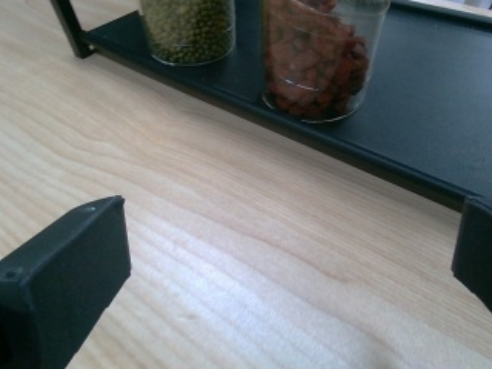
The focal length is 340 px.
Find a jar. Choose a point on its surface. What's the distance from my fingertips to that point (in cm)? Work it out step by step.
Where the fingertips would meet: pixel (288, 203), depth ≈ 11.2 cm
Jar: pixel (320, 33), depth ≈ 15.8 cm
Forward = object depth - fingertip depth = 15.8 - 11.2 = 4.6 cm
Right of the fingertips ≈ 1.9 cm
Down from the fingertips ≈ -7.8 cm
Straight-line distance = √(forward² + right² + down²) = √(4.6² + 1.9² + (-7.8)²) = 9.3 cm
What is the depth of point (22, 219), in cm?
15.9
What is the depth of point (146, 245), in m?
0.150
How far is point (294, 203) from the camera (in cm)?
16.6
